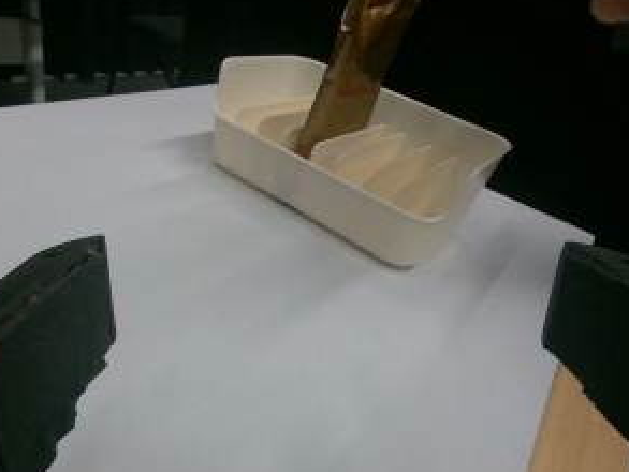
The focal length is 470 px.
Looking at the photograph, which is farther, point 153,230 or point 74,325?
point 153,230

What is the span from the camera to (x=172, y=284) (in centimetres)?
28.1

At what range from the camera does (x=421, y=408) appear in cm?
25.3

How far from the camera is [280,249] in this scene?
34.3 centimetres

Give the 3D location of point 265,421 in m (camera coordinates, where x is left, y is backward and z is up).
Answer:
(0.024, -0.219, -0.088)

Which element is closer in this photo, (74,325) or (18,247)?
(74,325)

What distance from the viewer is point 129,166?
39.1 cm

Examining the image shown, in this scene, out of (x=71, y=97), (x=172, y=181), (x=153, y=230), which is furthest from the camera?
(x=71, y=97)

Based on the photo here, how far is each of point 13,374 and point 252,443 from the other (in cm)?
16.7

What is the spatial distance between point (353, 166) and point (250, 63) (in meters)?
0.147

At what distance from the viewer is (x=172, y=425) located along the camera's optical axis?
0.204 m

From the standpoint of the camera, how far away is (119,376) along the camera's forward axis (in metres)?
0.216

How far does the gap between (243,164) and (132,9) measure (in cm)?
233.9

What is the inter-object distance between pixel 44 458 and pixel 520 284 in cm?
38.9

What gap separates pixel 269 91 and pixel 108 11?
7.250 ft

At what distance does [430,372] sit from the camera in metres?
0.278

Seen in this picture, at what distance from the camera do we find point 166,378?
22.3cm

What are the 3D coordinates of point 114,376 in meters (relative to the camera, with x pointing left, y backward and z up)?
(0.096, -0.216, -0.067)

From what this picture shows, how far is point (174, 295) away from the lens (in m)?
0.275

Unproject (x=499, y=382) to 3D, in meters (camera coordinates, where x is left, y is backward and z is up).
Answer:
(-0.111, -0.286, -0.089)

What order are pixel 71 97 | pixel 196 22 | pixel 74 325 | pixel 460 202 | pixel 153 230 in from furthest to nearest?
pixel 71 97 > pixel 196 22 > pixel 460 202 > pixel 153 230 > pixel 74 325

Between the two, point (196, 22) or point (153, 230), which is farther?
point (196, 22)

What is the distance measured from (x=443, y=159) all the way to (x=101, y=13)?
2326 millimetres
